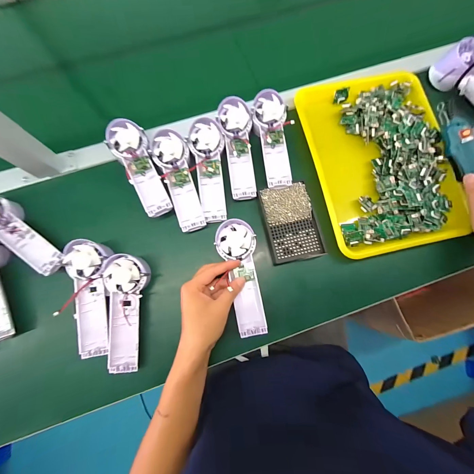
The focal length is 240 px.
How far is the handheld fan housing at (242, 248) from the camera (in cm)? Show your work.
Opposite edges: (231, 218), (246, 338)
Physical size: about 18.7 cm
Apparent size = sqrt((246 - 231)^2 + (338 - 218)^2) = 121 px
Distance from the camera = focal length * physical size / apparent size = 240 * 18.7 / 121 = 37.1 cm
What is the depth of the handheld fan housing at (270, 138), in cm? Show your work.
Opposite edges: (267, 88), (275, 187)
Physical size: about 17.7 cm
Apparent size = sqrt((275 - 267)^2 + (187 - 88)^2) = 99 px
Distance from the camera = focal length * physical size / apparent size = 240 * 17.7 / 99 = 42.9 cm
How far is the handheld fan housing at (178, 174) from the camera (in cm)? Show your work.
Opposite edges: (161, 130), (200, 229)
Physical size: about 18.2 cm
Apparent size = sqrt((200 - 161)^2 + (229 - 130)^2) = 106 px
Distance from the camera = focal length * physical size / apparent size = 240 * 18.2 / 106 = 41.2 cm
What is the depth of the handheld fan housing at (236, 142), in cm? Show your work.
Opposite edges: (232, 96), (243, 200)
Physical size: about 18.6 cm
Apparent size = sqrt((243 - 232)^2 + (200 - 96)^2) = 105 px
Distance from the camera = focal length * physical size / apparent size = 240 * 18.6 / 105 = 42.5 cm
